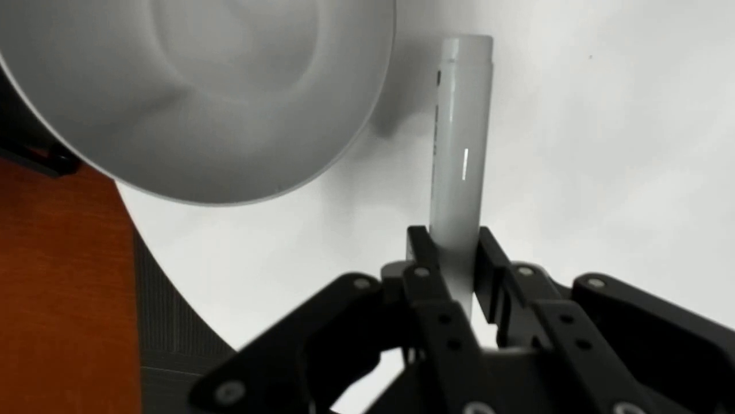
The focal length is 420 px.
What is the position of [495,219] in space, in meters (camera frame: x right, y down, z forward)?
(0.086, 0.008, 0.292)

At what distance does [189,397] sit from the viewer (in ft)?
0.260

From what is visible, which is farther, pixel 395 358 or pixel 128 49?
pixel 395 358

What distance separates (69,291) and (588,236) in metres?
1.348

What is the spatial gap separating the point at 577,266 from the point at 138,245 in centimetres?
111.1

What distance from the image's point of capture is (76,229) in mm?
1097

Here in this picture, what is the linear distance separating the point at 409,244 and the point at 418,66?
131 millimetres

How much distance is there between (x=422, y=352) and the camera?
0.090m

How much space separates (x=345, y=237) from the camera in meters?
0.298

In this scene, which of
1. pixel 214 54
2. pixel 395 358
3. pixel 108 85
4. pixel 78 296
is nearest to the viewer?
pixel 108 85

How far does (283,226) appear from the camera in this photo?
294mm

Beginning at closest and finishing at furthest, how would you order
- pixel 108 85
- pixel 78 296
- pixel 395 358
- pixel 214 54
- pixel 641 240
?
pixel 108 85
pixel 214 54
pixel 641 240
pixel 395 358
pixel 78 296

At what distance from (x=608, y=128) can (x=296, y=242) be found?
218 mm

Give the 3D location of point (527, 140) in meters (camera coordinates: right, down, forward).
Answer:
(0.099, -0.044, 0.267)

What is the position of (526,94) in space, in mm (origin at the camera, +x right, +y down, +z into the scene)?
(94, -69, 255)

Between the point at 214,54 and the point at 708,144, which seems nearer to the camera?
the point at 214,54

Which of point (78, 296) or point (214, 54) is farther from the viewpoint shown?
point (78, 296)

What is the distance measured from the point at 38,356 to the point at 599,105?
1624mm

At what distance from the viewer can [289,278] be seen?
312 mm

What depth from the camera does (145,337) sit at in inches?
49.16

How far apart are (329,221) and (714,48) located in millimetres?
252

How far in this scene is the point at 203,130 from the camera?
24.6 cm

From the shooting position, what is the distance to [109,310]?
1.208 m
